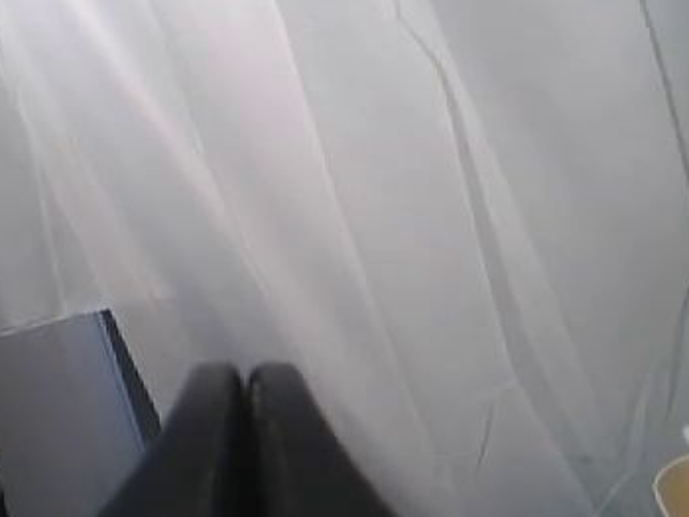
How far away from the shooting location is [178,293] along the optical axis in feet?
3.167

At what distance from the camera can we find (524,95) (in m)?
0.829

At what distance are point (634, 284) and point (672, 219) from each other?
62 millimetres

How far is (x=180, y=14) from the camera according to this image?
868mm

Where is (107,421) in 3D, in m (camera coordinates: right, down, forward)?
(-0.264, 0.182, 1.077)

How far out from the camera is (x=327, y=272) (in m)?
0.902

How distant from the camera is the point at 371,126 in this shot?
859 mm

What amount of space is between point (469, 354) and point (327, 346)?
12.9 cm

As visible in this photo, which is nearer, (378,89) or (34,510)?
(378,89)

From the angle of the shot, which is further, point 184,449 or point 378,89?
point 378,89

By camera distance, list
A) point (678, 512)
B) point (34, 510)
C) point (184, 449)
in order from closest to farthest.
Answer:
point (184, 449)
point (678, 512)
point (34, 510)

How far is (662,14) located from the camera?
31.54 inches

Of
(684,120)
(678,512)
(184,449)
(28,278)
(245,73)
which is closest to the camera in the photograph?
(184,449)

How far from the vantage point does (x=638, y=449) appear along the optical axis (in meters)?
0.889

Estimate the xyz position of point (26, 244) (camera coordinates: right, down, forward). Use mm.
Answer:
(-322, -13, 960)

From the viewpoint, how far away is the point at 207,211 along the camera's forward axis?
2.993 feet

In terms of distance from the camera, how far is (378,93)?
0.851 m

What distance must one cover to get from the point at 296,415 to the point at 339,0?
30.51 inches

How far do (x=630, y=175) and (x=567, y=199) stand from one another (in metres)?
0.053

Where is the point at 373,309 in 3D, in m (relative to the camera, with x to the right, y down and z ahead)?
(0.025, 0.046, 0.903)

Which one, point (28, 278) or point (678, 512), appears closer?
point (678, 512)

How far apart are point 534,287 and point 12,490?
63.8cm

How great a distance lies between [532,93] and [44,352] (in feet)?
1.937
